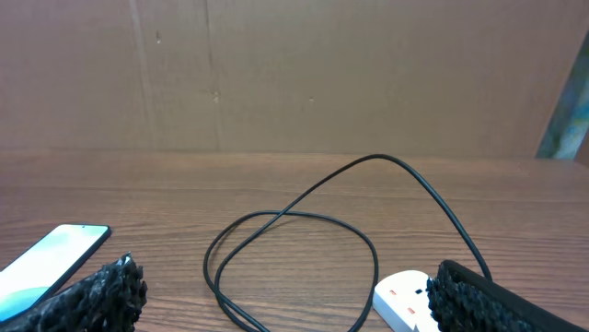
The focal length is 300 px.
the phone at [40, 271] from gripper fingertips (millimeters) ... 370
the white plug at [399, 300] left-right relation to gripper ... right
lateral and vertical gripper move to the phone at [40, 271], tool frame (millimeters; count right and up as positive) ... [-278, -171]
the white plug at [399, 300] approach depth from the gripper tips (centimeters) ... 12.7
